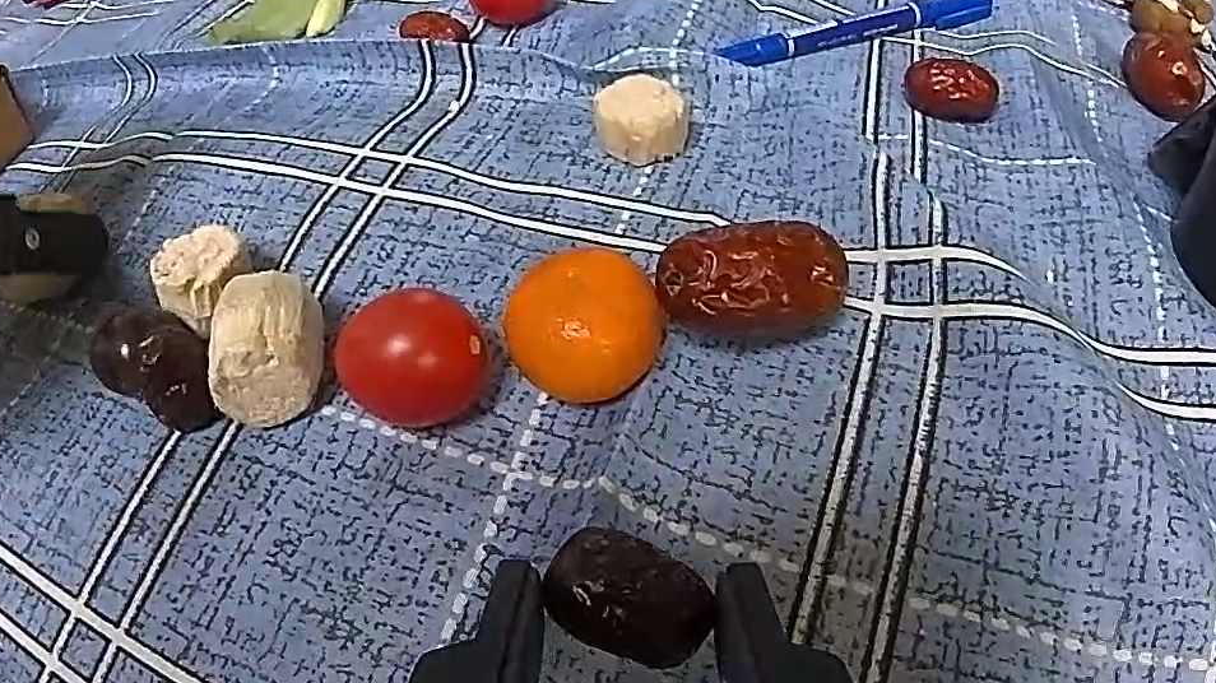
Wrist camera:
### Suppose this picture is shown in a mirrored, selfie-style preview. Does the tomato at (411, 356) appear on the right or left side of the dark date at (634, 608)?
right

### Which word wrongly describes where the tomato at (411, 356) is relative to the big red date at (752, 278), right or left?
right

